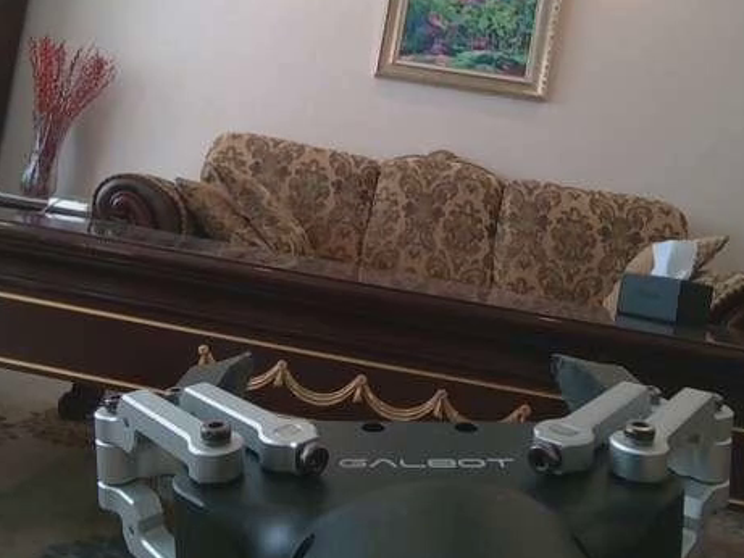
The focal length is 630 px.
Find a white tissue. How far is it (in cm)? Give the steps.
Location: (673, 257)
Endpoints: (654, 259), (694, 259)
Size in pixels = 694 − 654 = 40 px
Actual size ≈ 7.1 cm
Depth = focal length × actual size / size in pixels = 630 × 7.1 / 40 = 111.8 cm
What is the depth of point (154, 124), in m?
3.071
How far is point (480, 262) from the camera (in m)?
2.580
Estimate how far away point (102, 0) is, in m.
3.130
